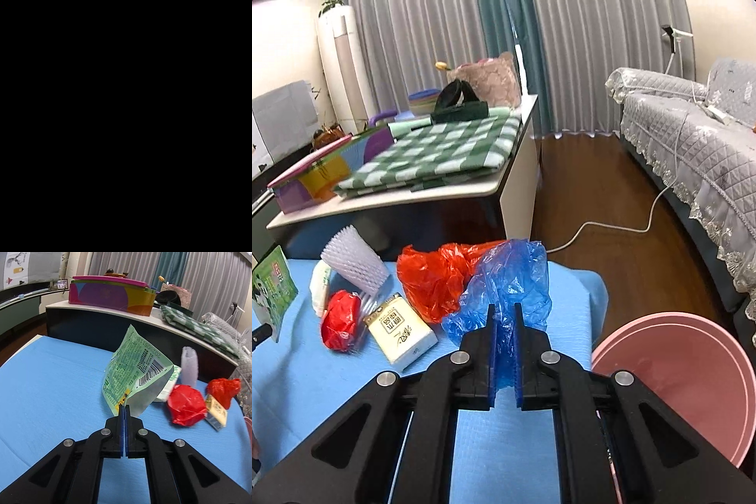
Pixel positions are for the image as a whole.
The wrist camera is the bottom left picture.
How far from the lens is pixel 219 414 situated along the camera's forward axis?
181 millimetres

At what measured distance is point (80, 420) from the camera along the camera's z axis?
15.7 centimetres

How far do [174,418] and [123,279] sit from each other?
302 mm

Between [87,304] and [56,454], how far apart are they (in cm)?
33.0

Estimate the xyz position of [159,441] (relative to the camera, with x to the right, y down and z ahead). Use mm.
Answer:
(22, 41, 67)

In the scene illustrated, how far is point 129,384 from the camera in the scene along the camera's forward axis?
13.5 centimetres

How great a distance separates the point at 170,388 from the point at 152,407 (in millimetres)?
45

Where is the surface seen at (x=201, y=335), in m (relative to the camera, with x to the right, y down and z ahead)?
(0.189, -0.104, 0.239)

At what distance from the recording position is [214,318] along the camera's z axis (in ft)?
3.710

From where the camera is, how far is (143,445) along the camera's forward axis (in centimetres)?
6.9

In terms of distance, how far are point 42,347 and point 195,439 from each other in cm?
40.3

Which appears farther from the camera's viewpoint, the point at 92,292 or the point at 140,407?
the point at 92,292

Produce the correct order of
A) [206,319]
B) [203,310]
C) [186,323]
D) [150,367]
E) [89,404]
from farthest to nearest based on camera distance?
[203,310]
[206,319]
[186,323]
[89,404]
[150,367]

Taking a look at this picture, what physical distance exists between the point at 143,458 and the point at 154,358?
5.09 inches

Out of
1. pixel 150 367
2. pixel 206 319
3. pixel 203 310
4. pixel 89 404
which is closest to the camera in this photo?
pixel 150 367

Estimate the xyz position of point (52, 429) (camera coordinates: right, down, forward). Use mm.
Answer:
(-103, 72, 133)

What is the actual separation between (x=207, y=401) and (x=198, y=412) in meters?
0.054

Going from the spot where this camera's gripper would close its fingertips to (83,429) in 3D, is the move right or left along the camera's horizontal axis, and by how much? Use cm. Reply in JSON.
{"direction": "left", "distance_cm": 5.8}

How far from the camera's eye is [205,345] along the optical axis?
23.3 cm

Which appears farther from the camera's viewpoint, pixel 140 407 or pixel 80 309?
pixel 80 309

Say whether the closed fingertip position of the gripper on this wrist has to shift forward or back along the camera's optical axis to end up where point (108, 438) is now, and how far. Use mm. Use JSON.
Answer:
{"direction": "back", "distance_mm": 57}

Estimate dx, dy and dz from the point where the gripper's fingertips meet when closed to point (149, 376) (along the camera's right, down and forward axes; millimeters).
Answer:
(25, -37, -13)

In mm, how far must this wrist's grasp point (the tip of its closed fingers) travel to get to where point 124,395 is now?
17

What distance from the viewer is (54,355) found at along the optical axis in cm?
24.2

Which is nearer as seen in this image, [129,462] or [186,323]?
[129,462]

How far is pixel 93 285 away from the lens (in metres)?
0.226

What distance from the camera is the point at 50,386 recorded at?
18.3cm
